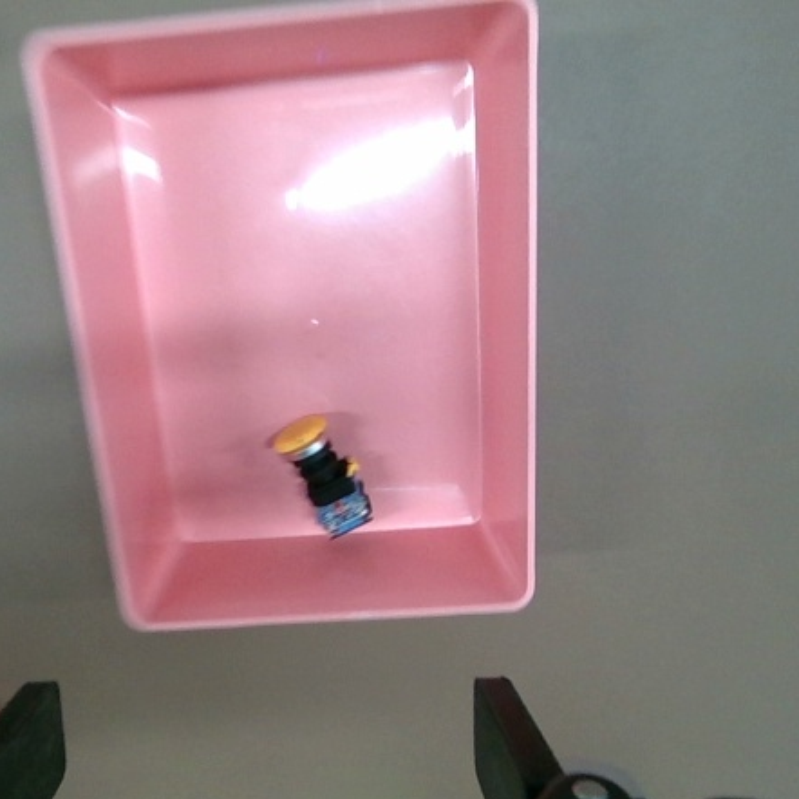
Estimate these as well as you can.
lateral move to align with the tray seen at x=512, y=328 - 12.2 cm right
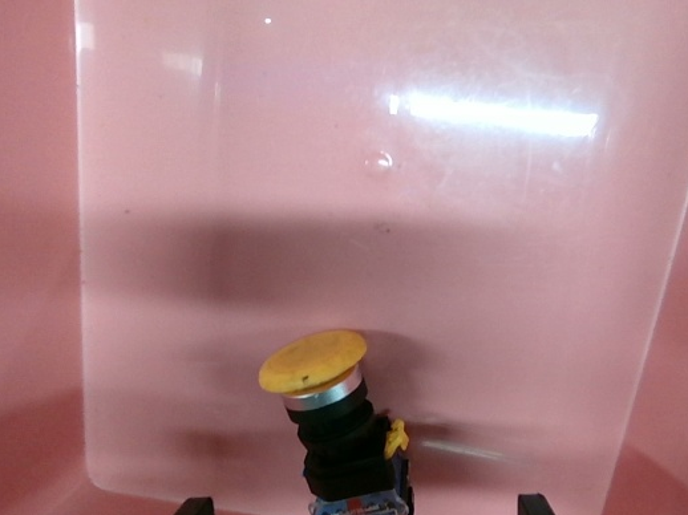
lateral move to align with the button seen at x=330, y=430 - 1.4 cm left
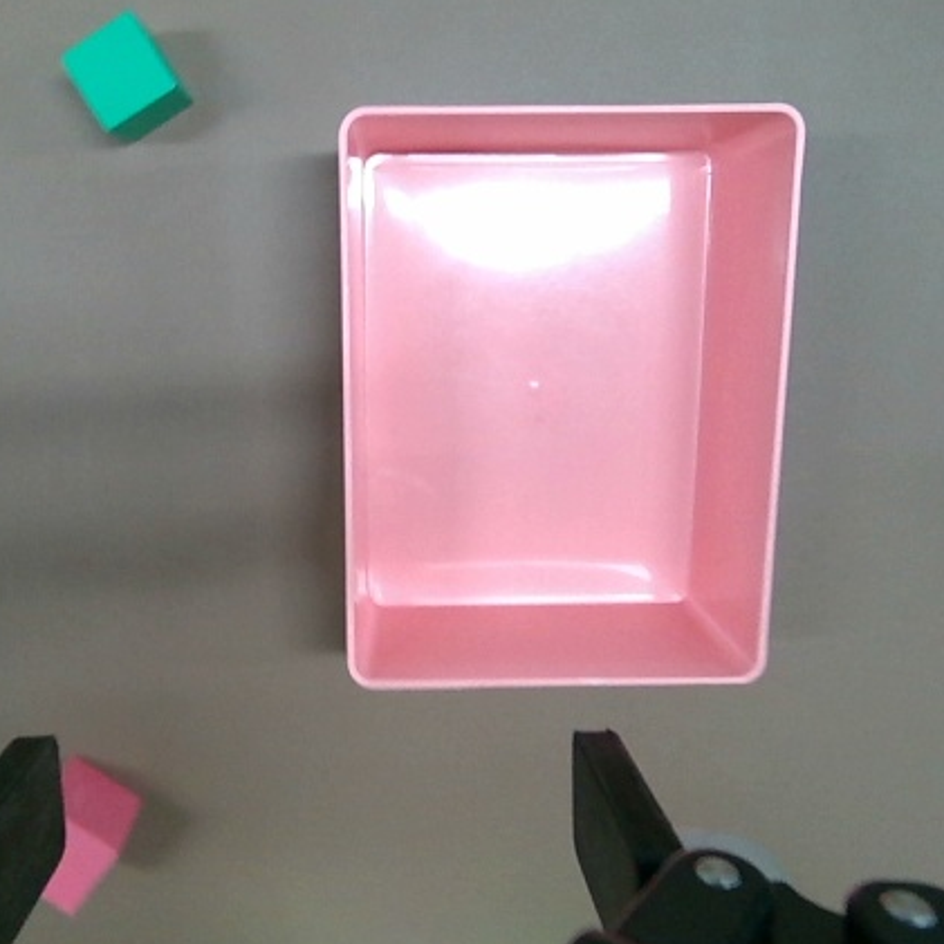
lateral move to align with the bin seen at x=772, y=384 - 23.4 cm right
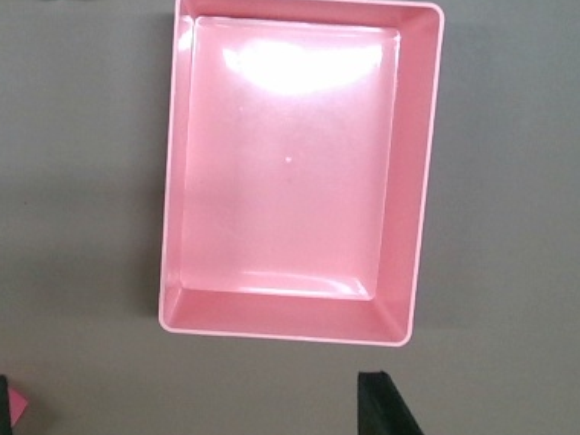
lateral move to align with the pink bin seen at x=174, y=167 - 3.2 cm left
